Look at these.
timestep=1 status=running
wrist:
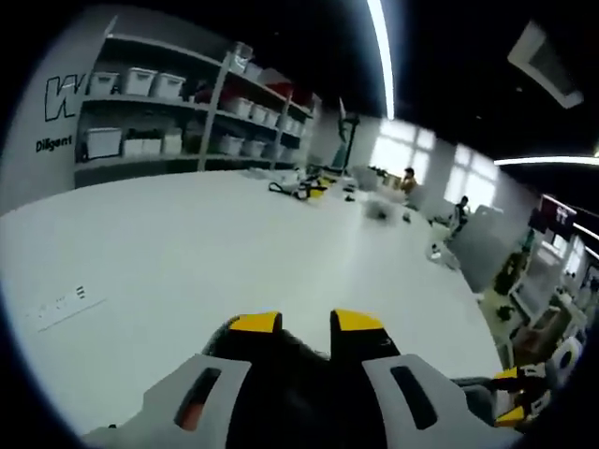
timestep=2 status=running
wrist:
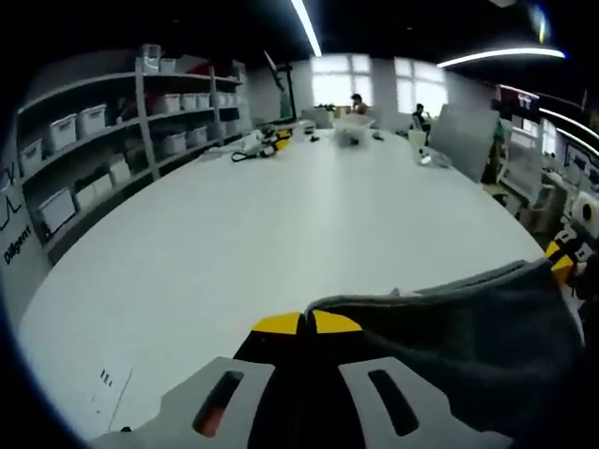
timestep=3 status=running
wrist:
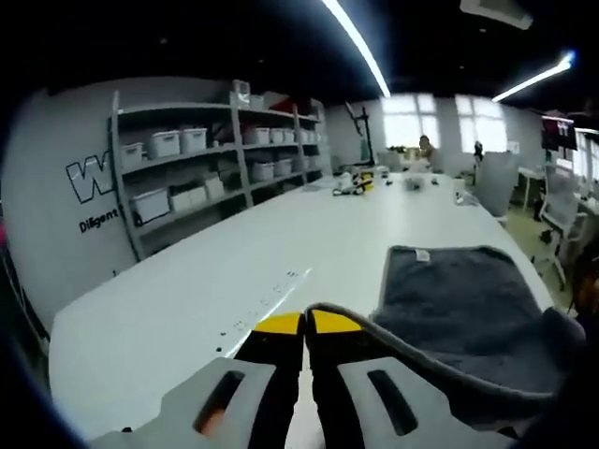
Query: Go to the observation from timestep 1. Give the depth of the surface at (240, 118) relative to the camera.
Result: 2.22m
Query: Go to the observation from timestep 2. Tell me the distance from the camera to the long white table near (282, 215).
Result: 0.31m
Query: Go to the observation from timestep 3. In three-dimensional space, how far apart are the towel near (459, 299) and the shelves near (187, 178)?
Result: 2.73m
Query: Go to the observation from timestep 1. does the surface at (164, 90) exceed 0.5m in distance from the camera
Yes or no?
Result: yes
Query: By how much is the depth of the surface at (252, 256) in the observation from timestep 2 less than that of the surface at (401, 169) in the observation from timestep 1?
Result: 4.76m
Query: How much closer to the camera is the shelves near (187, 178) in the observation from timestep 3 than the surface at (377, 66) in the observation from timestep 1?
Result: 0.45m
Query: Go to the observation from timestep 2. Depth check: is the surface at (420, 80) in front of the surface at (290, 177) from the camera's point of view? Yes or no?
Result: no
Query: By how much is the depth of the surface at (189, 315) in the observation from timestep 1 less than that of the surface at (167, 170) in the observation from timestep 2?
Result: 2.16m
